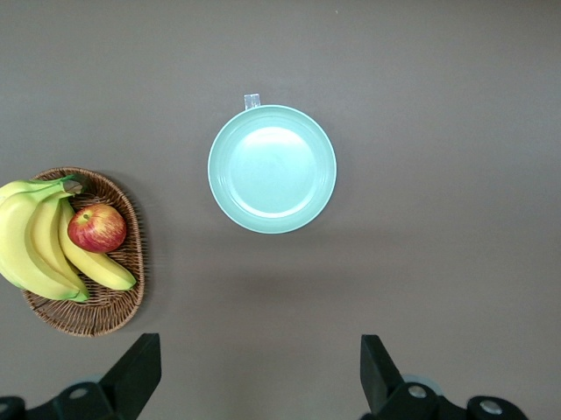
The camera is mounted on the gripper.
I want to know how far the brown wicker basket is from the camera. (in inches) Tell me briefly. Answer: That's 22.5 inches.
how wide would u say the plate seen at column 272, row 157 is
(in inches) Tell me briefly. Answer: Approximately 7.8 inches.
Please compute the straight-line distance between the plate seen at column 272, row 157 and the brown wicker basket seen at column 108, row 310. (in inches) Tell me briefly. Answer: About 14.8 inches, straight-line.
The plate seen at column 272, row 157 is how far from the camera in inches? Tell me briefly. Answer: Roughly 21.2 inches.
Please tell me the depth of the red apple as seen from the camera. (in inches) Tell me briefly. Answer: About 19.5 inches from the camera.
